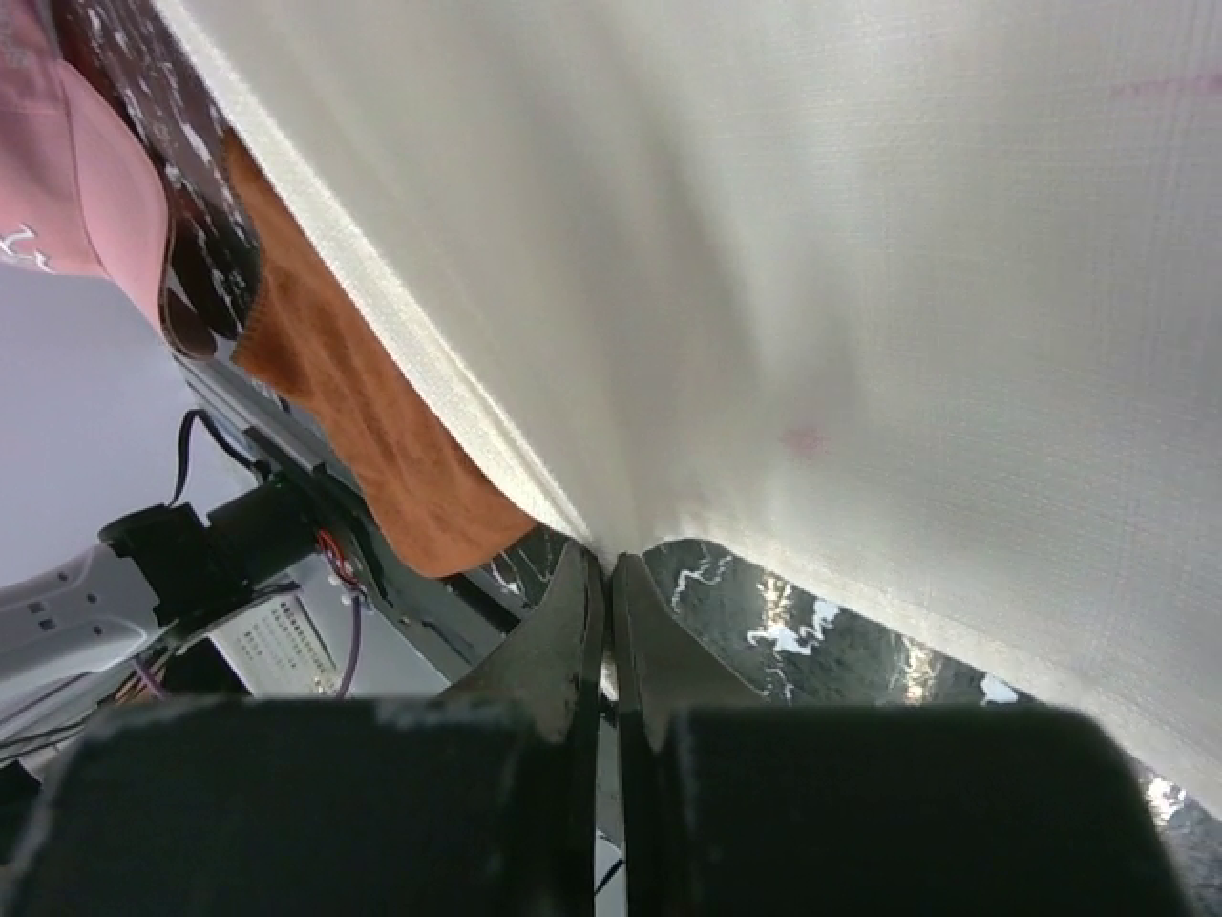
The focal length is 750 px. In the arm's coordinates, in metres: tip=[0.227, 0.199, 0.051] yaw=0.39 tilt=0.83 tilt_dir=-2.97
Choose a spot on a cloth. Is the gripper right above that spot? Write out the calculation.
Cloth: at (308, 344)
Where the gripper would land: (742, 470)
Error right in the picture ≈ -0.193 m
Error up in the picture ≈ -0.041 m (measured in the arm's xy plane; from this camera angle, the point appears above the landing spot)
Picture right, in the arm's axes = (cos(yaw), sin(yaw)) = (cos(0.39), sin(0.39)) = (0.925, 0.380)
Picture up, in the arm's axes = (-sin(yaw), cos(yaw)) = (-0.380, 0.925)
Move = error right × picture right + error up × picture up = -0.193 × (0.925, 0.380) + (-0.041) × (-0.380, 0.925) = (-0.163, -0.111) m
Target = tip + move = (0.227, 0.199) + (-0.163, -0.111) = (0.064, 0.088) m
Length of the move = √((-0.163)² + (-0.111)²) = 0.197 m
Lined up (within 0.02 m)? 0.197 ≥ 0.02, so no
